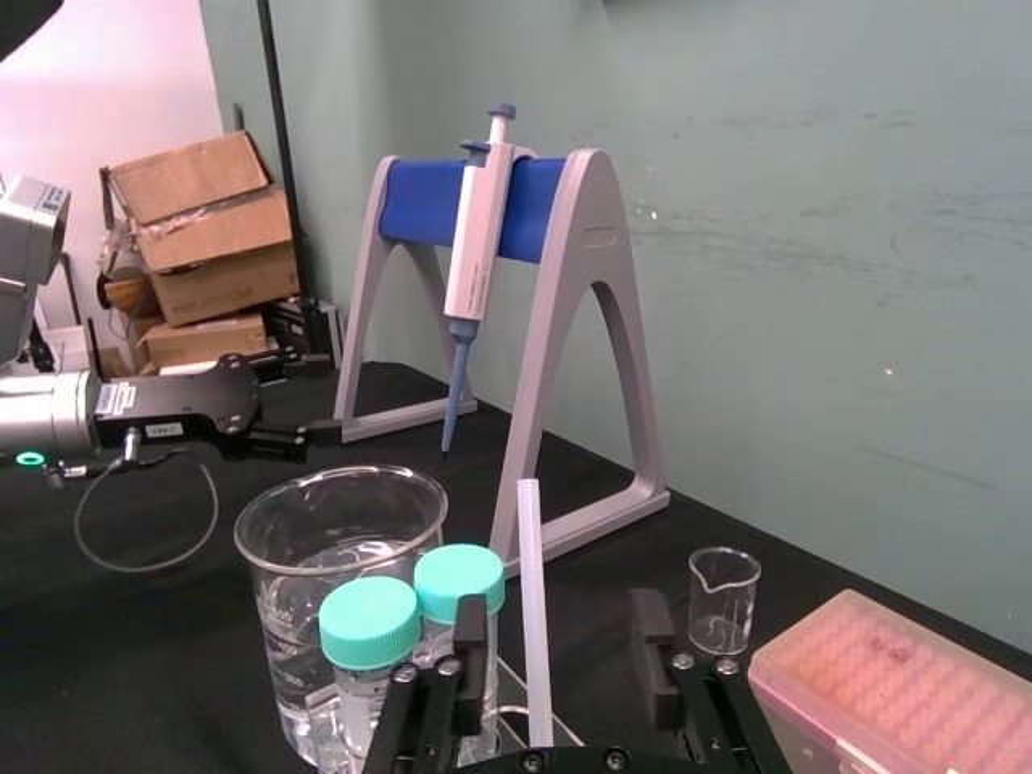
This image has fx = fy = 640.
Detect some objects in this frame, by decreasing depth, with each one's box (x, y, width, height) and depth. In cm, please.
- cardboard box: [140, 314, 126, 55], 168.1 cm
- cardboard box: [102, 132, 196, 194], 166.7 cm
- white pipette: [442, 103, 92, 357], 42.1 cm
- pipette stand: [335, 150, 334, 421], 38.4 cm
- small glass beaker: [689, 547, 72, 108], 37.1 cm
- small glass beaker: [234, 466, 214, 298], 32.3 cm
- pink pipette tip box: [748, 590, 284, 184], 27.4 cm
- vial with turquoise cap: [414, 543, 91, 223], 23.6 cm
- vial with turquoise cap: [319, 577, 102, 197], 21.1 cm

